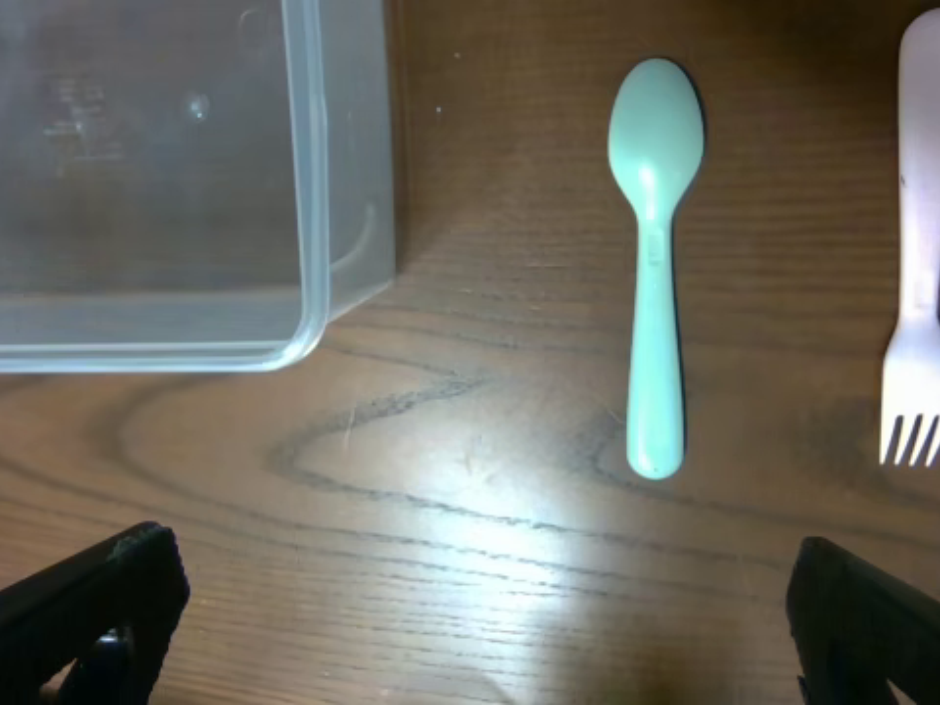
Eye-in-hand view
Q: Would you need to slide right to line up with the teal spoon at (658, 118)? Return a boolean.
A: true
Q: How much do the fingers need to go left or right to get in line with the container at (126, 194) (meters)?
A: 0.159m to the left
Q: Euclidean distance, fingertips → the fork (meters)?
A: 0.209m
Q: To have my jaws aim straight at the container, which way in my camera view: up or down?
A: up
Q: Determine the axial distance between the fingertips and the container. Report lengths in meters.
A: 0.215m
